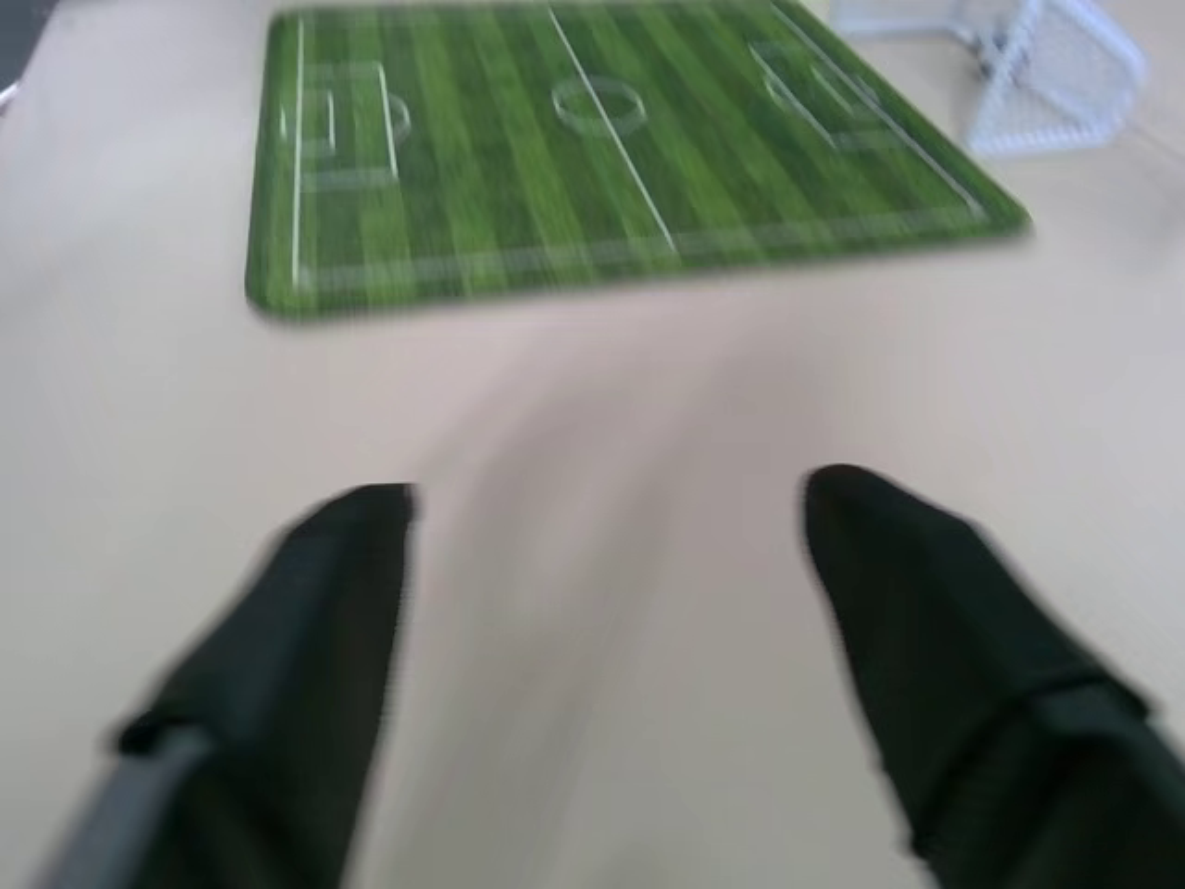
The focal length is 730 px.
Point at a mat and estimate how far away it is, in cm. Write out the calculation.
Position in the image: (611, 149)
Edge pixels: (255, 170), (896, 94)
Apparent span = √((896 − 255)² + (170 − 94)²) = 645 px
Real span ≈ 24.6 cm
Depth = focal length × real span ÷ apparent span = 730 × 24.6 ÷ 645 = 27.8 cm
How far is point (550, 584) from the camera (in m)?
0.144
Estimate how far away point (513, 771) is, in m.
0.119
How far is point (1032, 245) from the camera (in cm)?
23.2
